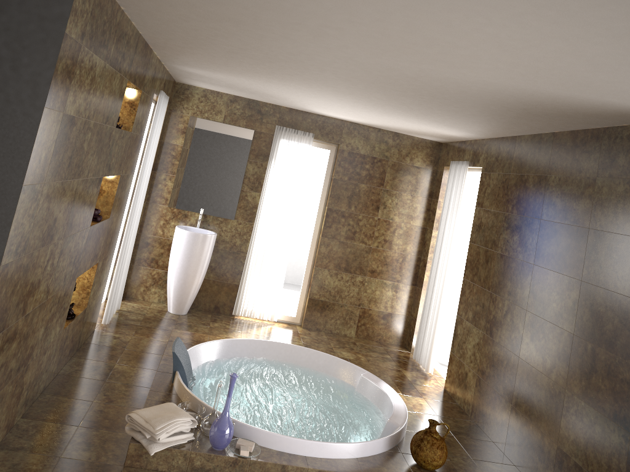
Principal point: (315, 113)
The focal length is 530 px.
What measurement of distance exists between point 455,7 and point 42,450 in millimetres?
3106

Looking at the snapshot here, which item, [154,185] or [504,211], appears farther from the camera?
[154,185]

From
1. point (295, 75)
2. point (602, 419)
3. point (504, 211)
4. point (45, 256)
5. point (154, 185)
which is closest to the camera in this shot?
point (45, 256)

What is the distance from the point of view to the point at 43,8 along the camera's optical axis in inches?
95.9

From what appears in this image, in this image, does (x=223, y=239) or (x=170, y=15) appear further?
(x=223, y=239)

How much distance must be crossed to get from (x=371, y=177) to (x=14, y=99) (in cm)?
466

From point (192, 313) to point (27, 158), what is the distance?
4.03 m

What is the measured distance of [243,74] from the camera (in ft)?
15.5

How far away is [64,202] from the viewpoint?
3011mm

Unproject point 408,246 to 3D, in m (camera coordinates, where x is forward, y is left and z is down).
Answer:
(6.48, -1.14, 1.62)

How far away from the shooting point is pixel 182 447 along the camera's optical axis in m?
2.95

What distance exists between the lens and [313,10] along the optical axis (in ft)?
8.26

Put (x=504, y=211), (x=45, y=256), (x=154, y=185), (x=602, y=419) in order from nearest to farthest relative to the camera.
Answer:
(x=45, y=256) → (x=602, y=419) → (x=504, y=211) → (x=154, y=185)

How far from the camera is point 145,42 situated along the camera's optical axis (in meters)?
4.14

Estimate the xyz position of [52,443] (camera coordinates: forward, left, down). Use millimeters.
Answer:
(2942, 1452, 1825)

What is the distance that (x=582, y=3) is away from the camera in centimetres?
183

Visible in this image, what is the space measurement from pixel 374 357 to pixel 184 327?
203 cm

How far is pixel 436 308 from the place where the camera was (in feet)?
18.6

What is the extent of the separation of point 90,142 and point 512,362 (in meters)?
3.55

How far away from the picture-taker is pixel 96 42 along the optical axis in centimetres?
294

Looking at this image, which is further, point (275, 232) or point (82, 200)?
point (275, 232)

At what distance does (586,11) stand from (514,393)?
11.0 ft

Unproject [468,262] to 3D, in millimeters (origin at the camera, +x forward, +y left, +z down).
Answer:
(5271, -1522, 1471)
